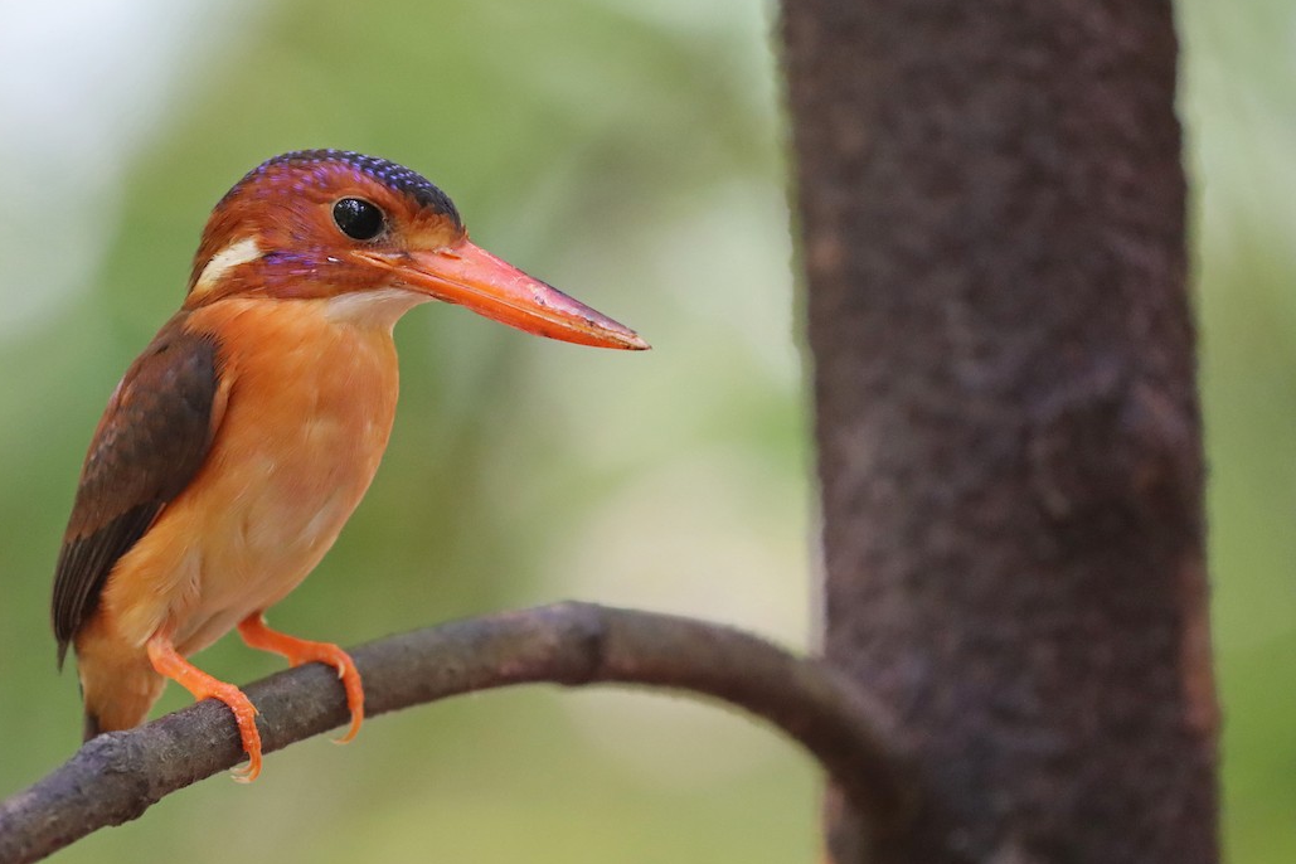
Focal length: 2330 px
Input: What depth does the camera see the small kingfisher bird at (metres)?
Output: 0.300 metres
